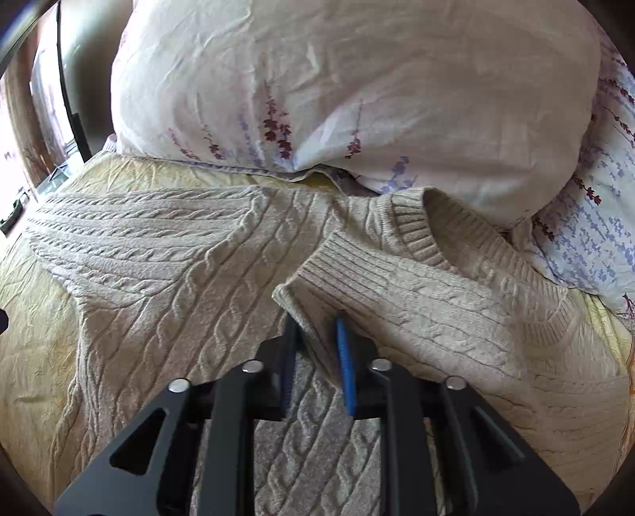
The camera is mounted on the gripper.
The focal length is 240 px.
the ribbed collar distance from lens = 15.6 cm.
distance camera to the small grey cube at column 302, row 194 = No small grey cube in this image.
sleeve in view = Yes.
